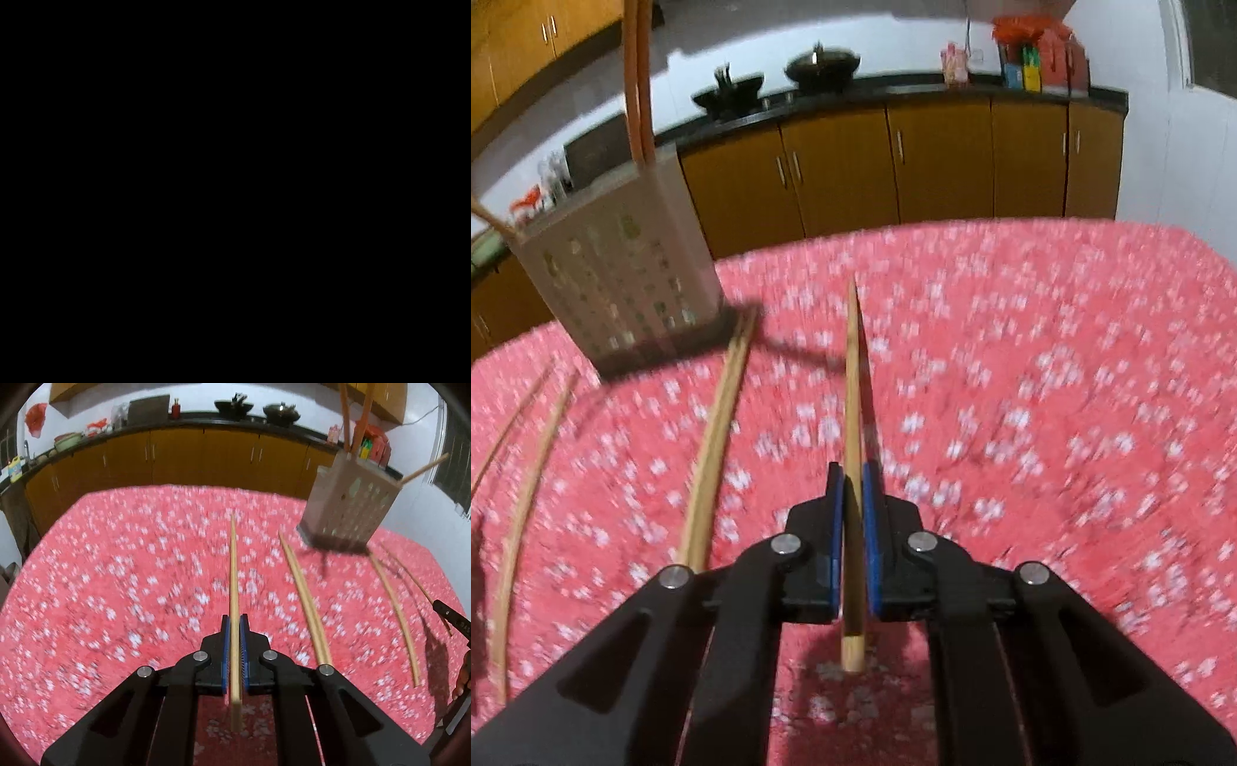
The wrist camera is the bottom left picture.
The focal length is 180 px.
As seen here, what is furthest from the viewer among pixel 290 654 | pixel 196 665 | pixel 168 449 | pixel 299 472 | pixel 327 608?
pixel 299 472

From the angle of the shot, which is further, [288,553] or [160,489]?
[160,489]

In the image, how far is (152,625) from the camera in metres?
0.142

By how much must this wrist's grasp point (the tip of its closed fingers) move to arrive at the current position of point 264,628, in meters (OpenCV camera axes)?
(0.027, 0.013, 0.026)

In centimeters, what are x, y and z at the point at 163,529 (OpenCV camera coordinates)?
(-9.7, -6.1, 22.9)

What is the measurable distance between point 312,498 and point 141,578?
24.1 cm

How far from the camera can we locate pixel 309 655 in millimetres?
142

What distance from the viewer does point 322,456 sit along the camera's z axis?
1062 millimetres

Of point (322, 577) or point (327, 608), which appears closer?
point (327, 608)

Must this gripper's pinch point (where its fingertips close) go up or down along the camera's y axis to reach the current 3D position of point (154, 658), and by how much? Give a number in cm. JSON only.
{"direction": "down", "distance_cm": 3.2}

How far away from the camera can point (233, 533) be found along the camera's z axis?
9.41 inches

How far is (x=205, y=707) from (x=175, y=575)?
5.07 inches

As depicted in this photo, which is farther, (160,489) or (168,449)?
(168,449)

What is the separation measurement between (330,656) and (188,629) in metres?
0.132

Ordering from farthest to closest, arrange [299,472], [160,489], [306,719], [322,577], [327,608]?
[299,472]
[160,489]
[322,577]
[327,608]
[306,719]

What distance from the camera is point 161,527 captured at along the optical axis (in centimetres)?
23.4

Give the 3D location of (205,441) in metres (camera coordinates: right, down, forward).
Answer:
(-0.195, -0.893, 0.982)

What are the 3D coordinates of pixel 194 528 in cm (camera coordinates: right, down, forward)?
(-5.6, -6.2, 23.8)

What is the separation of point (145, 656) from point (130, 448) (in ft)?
4.654

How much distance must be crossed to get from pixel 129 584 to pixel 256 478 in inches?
51.70

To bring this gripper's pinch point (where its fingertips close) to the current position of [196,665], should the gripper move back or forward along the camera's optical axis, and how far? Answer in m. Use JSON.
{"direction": "back", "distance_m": 0.064}

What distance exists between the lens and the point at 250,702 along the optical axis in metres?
0.111

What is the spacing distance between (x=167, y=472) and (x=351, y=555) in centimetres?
131.3

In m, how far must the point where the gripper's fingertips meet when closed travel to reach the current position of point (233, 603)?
0.015

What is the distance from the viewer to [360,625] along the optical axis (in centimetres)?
16.6

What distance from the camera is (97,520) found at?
234 mm

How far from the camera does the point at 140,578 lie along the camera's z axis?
17.3 centimetres
